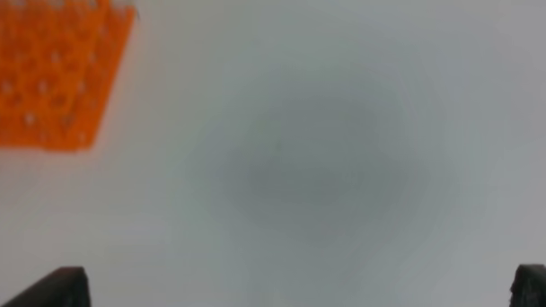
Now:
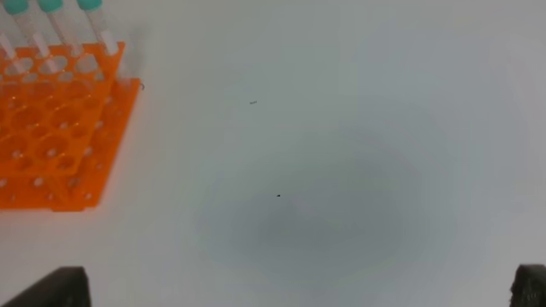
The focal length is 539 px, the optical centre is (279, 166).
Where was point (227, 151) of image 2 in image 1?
[229, 91]
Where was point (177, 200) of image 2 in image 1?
[175, 143]
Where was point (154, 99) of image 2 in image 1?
[152, 29]
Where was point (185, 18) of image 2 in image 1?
out of view
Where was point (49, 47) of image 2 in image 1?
out of view
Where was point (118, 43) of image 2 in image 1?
out of view
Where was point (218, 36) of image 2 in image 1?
out of view
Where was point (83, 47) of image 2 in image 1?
out of view
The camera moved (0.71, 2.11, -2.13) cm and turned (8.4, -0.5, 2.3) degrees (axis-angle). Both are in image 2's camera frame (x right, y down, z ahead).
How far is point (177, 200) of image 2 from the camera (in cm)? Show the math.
Match in image 1: (175, 143)
Lens distortion: small
With the camera's turn undone = (175, 143) rotated by (-8.4, 0.5, -2.3) degrees = (180, 226)
Disparity in y = 226 - 200 = 26 px
Pixels from centre = 226 - 166 = 60 px
Depth = (focal length * move down - pixels from centre * move ahead) / disparity = (539 * 2.11 - 60 * (-2.13)) / 26 = (1137.29 - (-127.8)) / 26 = 1265.09 / 26 = 48.7 cm
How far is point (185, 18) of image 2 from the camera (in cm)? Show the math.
Match in image 1: out of view, so can't triangulate
Estimated depth ≈ 66.8 cm
